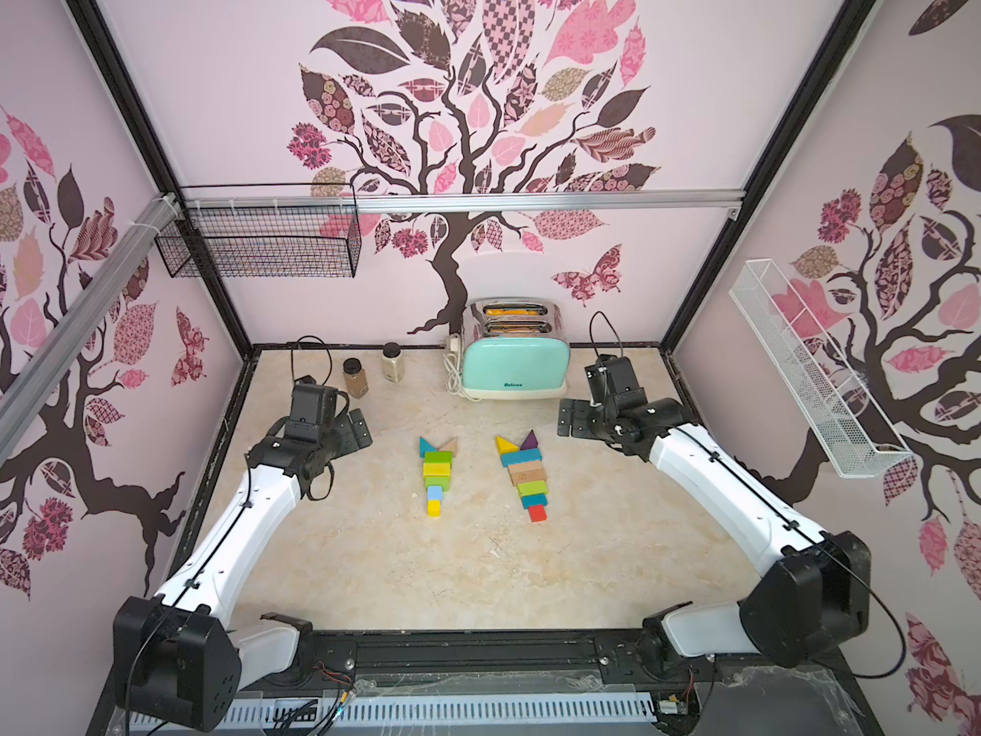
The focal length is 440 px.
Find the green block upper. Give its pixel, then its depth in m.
(431, 458), 1.017 m
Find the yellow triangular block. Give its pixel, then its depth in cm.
(502, 446), 100.8 cm
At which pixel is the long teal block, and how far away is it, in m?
(534, 455), 1.016 m
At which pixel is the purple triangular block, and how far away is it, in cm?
(530, 443), 101.1 cm
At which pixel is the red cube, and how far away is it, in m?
(538, 513), 0.927 m
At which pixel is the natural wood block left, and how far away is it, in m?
(535, 467), 0.992 m
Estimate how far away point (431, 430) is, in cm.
106.8
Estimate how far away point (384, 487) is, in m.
0.974
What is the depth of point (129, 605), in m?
0.407
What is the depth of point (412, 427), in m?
1.072
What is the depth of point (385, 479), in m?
0.985
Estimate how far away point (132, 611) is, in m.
0.403
